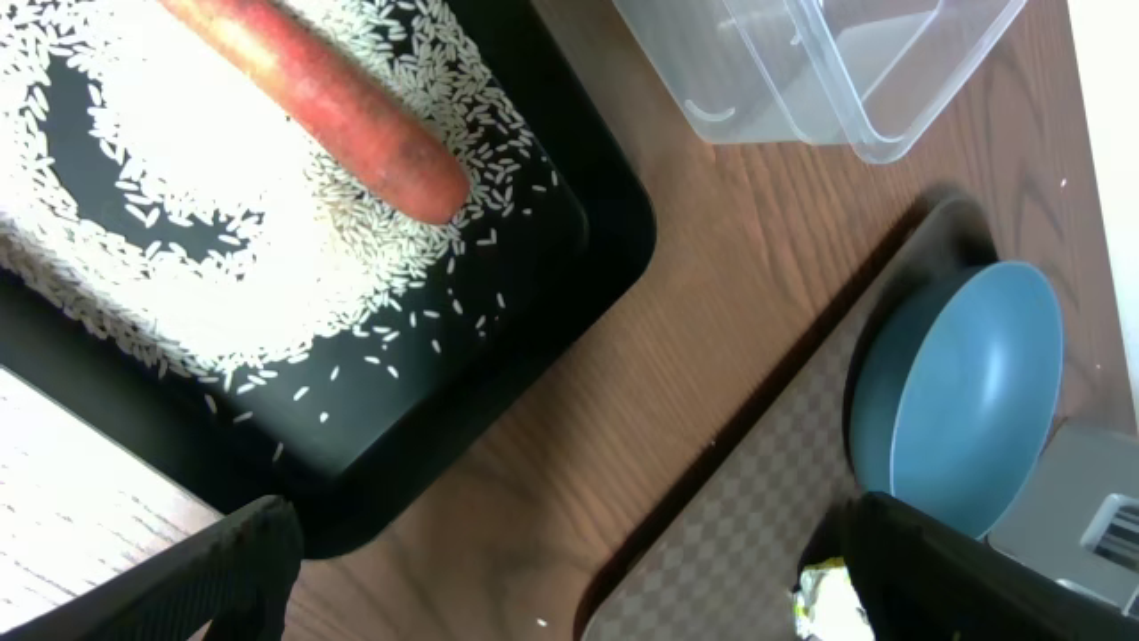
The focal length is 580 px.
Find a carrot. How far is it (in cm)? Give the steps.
Location: (374, 136)
Opposite edges: (296, 120), (350, 60)
Size in pixels = √((350 − 296)² + (120 − 60)²) = 81 px
Physical size ≈ 2.7 cm
Distance from the camera = focal length × physical size ÷ size in pixels = 580 × 2.7 ÷ 81 = 19.3 cm
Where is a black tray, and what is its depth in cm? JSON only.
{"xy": [349, 478], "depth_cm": 23.1}
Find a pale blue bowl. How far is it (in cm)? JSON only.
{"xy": [958, 376], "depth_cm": 43.1}
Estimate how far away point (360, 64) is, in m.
0.207
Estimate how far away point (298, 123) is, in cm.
20.1
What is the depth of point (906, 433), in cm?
41.9
